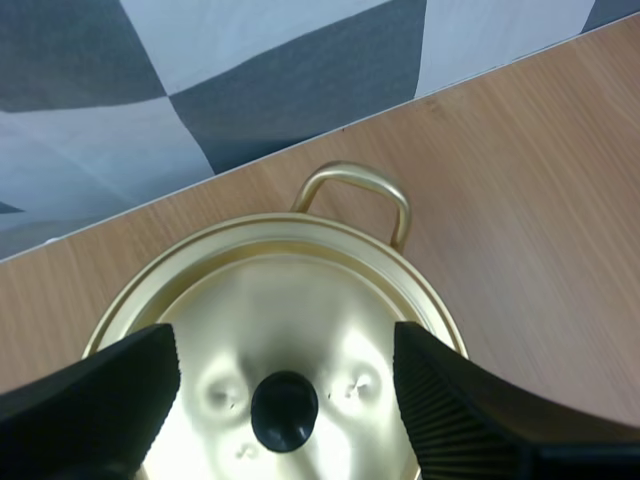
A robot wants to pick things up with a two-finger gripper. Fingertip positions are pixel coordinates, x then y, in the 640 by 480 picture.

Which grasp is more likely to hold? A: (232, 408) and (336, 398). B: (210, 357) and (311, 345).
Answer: A

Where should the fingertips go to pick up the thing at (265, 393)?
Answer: [[230, 384], [341, 428]]

